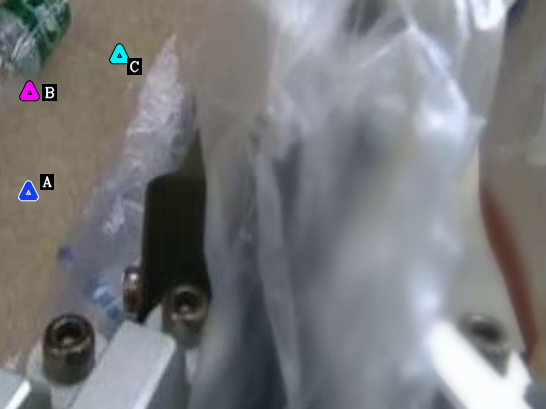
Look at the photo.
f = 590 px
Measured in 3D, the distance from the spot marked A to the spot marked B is 2.9 inches.
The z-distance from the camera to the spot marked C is 22.3 inches.
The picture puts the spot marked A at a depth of 19.2 inches.
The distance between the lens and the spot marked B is 20.1 inches.
